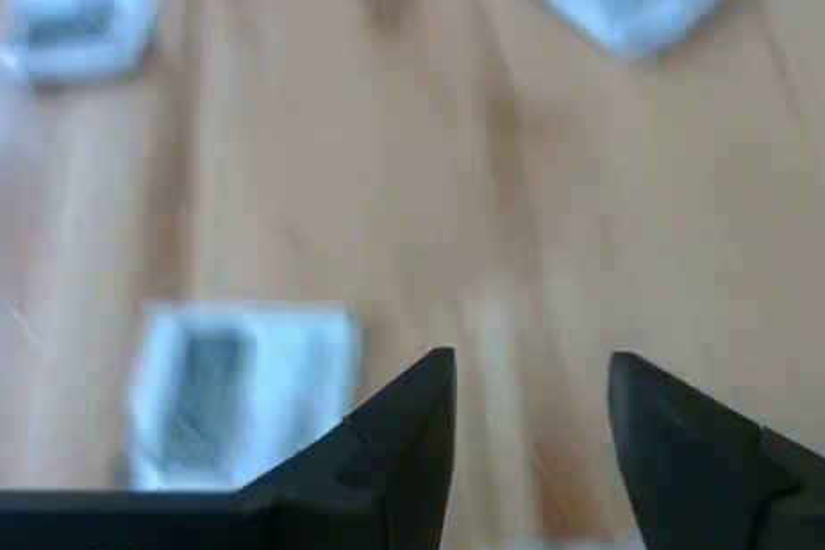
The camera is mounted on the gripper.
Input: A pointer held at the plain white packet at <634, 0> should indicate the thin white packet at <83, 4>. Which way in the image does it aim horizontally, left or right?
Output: left
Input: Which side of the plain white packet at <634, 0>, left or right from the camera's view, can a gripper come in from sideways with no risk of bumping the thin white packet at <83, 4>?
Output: right
